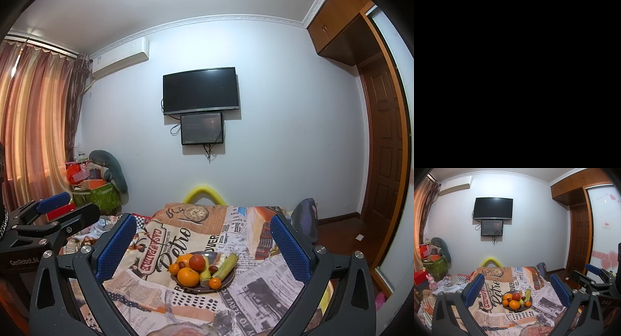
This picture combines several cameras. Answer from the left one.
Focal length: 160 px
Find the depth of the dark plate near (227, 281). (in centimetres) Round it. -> 37
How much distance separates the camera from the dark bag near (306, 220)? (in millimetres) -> 1236
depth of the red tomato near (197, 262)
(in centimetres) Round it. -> 40
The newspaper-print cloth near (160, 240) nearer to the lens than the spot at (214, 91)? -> yep
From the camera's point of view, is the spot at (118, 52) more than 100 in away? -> nope
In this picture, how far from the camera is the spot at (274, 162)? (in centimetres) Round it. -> 144
